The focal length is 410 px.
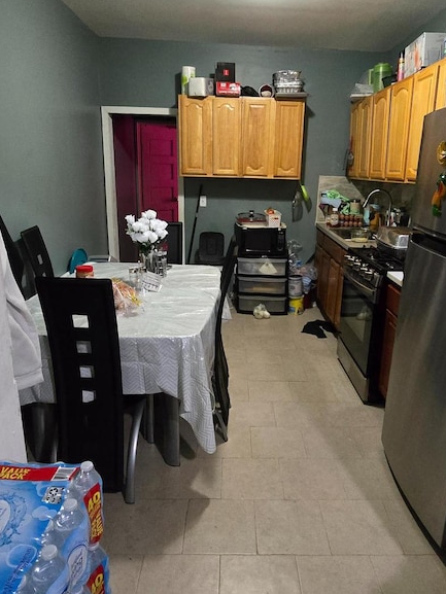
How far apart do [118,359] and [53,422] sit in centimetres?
66

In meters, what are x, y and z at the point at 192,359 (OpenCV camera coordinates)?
(-0.12, 0.26, 1.70)

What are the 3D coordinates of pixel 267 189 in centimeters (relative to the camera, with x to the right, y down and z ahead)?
(49, -117, 435)

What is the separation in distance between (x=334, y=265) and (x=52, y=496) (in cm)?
305

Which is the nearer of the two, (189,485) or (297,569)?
(297,569)

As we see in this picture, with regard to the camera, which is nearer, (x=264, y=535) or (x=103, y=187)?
(x=264, y=535)

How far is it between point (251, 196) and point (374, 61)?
5.93ft

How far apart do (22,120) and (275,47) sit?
105 inches

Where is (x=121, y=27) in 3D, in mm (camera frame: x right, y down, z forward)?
(-897, -2400, 3586)

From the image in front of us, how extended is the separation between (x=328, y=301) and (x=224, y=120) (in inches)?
78.0

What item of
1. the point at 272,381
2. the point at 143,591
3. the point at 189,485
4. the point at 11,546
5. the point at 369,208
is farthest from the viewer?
the point at 369,208

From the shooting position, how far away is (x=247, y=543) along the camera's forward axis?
1.67 meters

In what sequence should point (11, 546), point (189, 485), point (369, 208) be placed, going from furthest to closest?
point (369, 208) → point (189, 485) → point (11, 546)

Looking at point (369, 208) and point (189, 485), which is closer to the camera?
point (189, 485)

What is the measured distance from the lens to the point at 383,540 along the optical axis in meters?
1.67

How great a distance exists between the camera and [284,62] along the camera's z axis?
3.99 m

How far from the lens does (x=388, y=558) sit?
5.23 ft

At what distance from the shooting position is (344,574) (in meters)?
1.53

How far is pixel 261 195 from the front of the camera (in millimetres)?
4372

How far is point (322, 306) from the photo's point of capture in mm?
4028

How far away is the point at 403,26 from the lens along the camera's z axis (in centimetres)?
321

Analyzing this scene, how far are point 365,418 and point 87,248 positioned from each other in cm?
271

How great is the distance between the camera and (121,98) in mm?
4061
